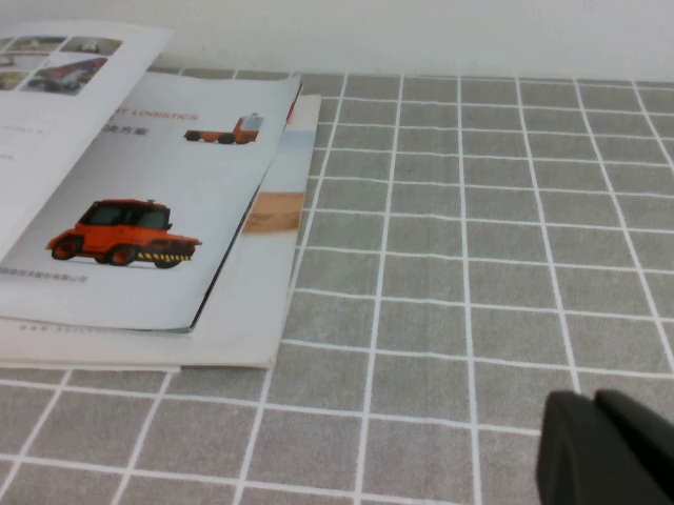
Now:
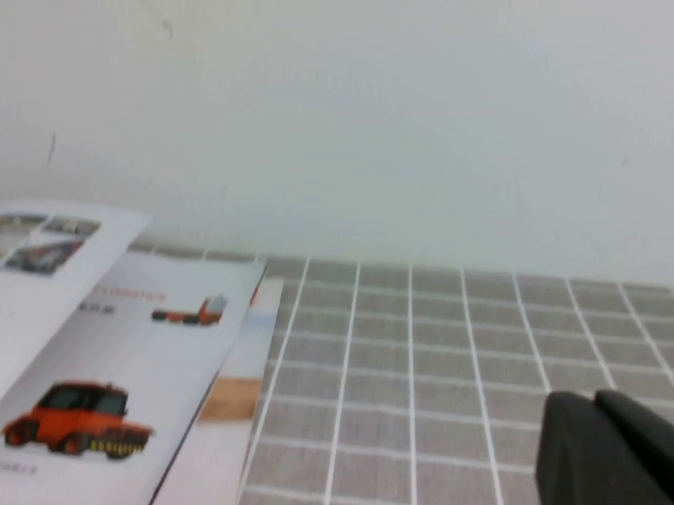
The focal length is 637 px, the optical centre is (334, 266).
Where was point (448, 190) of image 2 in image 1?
out of view
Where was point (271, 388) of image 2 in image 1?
[314, 201]
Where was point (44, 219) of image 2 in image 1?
[62, 40]
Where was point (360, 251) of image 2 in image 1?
[403, 62]
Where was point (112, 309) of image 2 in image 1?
[144, 131]
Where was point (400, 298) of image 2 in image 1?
[449, 109]
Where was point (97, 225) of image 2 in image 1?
[118, 43]
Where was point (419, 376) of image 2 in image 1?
[471, 185]
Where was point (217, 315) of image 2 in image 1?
[253, 133]
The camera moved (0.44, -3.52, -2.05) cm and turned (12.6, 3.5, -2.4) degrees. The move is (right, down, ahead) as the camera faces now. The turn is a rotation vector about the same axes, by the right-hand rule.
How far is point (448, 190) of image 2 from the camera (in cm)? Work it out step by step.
In image 1: out of view, so can't triangulate
Depth by eye ≈ 57.1 cm
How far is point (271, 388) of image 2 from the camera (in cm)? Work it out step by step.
In image 1: (314, 201)
Lens distortion: small
Without the rotation = (314, 201) rotated by (-12.6, -3.5, 2.4) degrees = (275, 340)
Disparity in y = 340 − 388 = -48 px
Pixels from centre = 340 − 266 = 74 px
Depth = (focal length × move down − pixels from centre × move ahead) / disparity = (637 × (-3.52) − 74 × (-2.05)) / (-48) = (-2242.24 − (-151.7)) / (-48) = -2090.54 / (-48) = 43.6 cm
